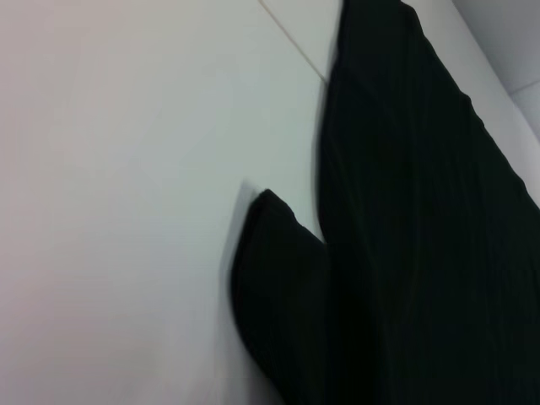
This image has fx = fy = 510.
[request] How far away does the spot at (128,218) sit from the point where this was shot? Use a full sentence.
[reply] The spot at (128,218) is at a depth of 18.6 centimeters.
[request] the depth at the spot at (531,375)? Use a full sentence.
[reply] The spot at (531,375) appears at a camera distance of 45.5 centimeters.
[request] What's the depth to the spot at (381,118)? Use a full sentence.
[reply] Relative to the camera, the spot at (381,118) sits at a depth of 40.3 centimeters.
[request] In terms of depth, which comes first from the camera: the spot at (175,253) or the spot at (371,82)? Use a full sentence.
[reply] The spot at (175,253) and the spot at (371,82) differ in depth, and the closer of them is the spot at (175,253).
